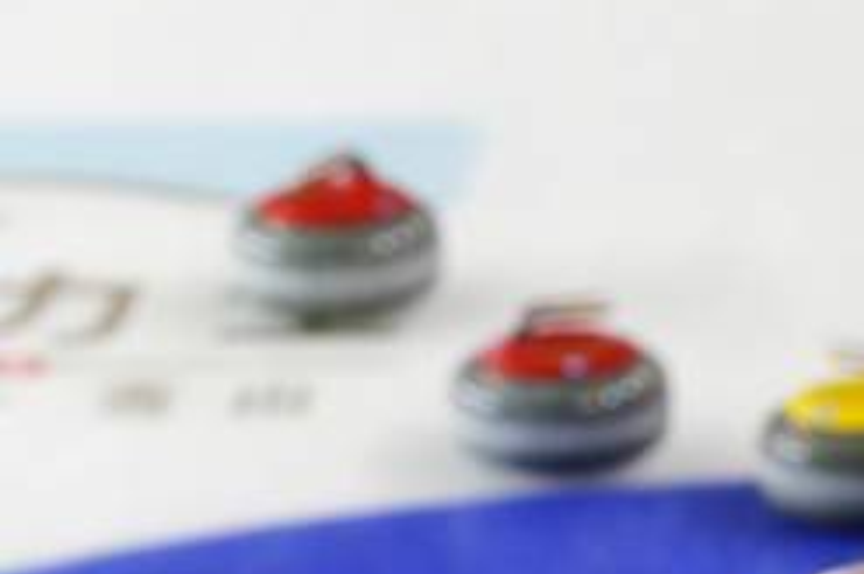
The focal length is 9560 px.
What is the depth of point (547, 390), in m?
15.69
